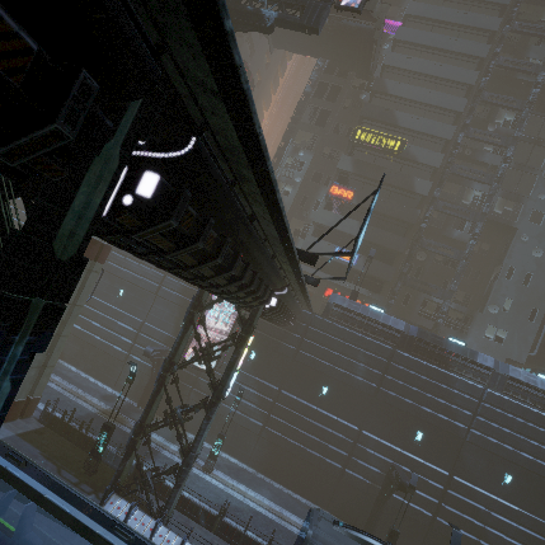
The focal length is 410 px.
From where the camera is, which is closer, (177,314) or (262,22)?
(262,22)

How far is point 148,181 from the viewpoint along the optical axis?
5.27 m

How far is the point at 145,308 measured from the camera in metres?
32.2

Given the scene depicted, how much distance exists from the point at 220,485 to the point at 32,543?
17234mm

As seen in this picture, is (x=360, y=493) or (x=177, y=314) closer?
(x=360, y=493)

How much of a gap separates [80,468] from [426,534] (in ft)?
73.2

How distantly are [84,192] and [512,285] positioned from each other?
44.3m

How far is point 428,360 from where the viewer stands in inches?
1161

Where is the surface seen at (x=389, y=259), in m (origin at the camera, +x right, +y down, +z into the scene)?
(10.89, -1.16, 40.43)

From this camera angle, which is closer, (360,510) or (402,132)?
(360,510)

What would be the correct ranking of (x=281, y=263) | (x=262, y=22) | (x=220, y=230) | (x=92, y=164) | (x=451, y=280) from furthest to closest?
(x=451, y=280) → (x=262, y=22) → (x=281, y=263) → (x=220, y=230) → (x=92, y=164)

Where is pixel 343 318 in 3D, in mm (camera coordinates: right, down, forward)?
(5024, 3387, 30519)

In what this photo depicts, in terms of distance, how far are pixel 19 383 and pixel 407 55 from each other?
159ft

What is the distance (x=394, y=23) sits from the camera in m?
47.8

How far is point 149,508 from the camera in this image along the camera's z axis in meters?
16.1

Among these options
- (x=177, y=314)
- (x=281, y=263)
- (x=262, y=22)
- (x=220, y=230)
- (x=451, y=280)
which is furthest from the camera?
(x=451, y=280)

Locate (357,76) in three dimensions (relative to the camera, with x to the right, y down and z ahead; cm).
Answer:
(873, -2068, 4469)

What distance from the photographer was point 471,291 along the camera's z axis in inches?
1809

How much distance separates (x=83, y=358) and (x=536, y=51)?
53.4 m

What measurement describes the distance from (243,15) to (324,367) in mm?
22641

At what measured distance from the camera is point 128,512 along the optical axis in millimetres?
15285

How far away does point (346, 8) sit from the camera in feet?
73.2

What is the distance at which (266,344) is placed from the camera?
99.6 feet
